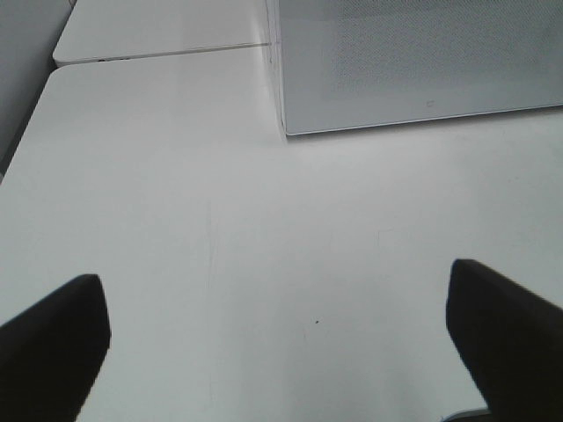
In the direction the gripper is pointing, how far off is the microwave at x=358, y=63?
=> 0.376m
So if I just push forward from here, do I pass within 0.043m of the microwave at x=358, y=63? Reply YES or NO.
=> NO
